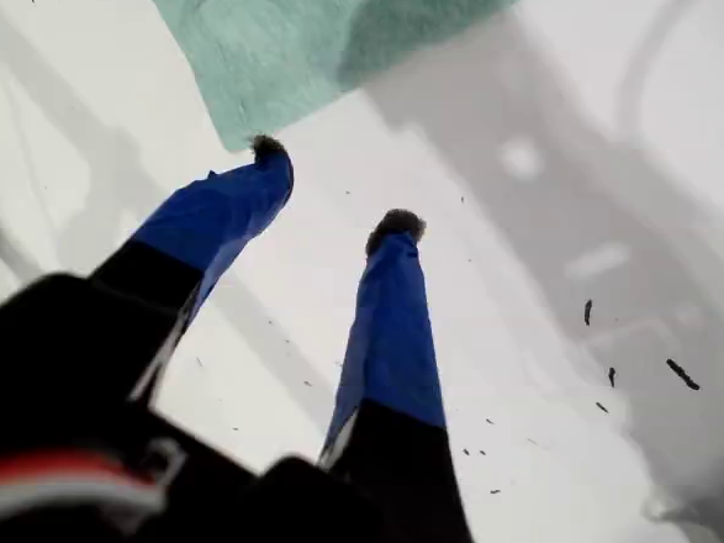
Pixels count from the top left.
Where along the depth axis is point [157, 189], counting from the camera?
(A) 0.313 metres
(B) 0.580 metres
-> (A) 0.313 metres
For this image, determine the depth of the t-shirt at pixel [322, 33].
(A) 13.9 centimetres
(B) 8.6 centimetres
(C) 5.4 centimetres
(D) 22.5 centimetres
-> (D) 22.5 centimetres
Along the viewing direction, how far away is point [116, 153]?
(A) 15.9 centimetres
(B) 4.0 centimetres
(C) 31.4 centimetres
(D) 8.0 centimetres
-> (C) 31.4 centimetres
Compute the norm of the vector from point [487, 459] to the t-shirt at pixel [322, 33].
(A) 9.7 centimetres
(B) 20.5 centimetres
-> (B) 20.5 centimetres
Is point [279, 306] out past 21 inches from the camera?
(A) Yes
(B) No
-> (B) No
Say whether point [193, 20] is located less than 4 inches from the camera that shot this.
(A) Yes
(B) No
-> (B) No
